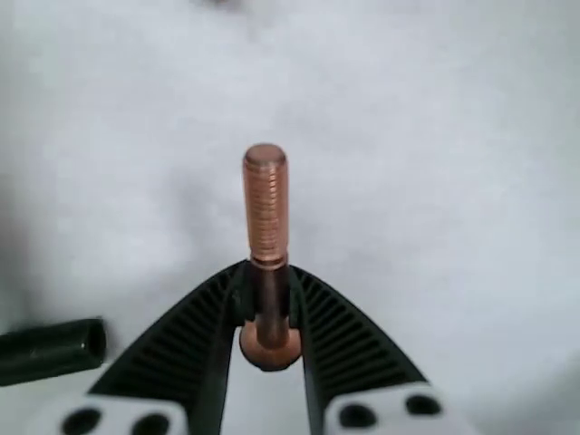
Need to know the nearer one: the spot at pixel (565, 197) or the spot at pixel (49, 205). Answer: the spot at pixel (49, 205)
how far away is the spot at pixel (321, 203) from the camera in this shot Answer: roughly 15.3 cm
Which object lies further away from the lens, the spot at pixel (535, 358) or the spot at pixel (10, 172)? Answer: the spot at pixel (535, 358)
